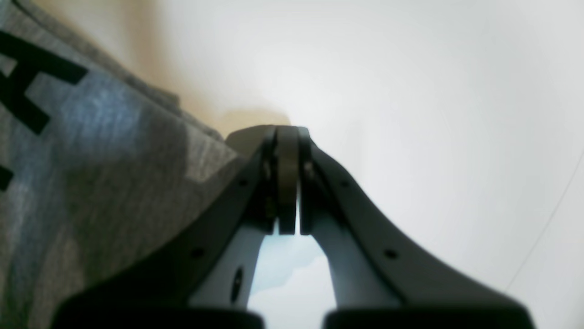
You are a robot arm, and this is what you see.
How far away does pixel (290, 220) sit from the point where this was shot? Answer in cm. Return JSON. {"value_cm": 9.4}
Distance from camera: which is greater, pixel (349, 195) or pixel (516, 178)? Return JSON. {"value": "pixel (516, 178)"}
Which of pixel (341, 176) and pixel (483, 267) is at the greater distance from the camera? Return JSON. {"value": "pixel (483, 267)"}
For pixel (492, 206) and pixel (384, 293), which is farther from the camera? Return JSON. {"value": "pixel (492, 206)"}
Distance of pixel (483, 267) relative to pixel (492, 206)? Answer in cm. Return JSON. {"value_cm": 4.5}
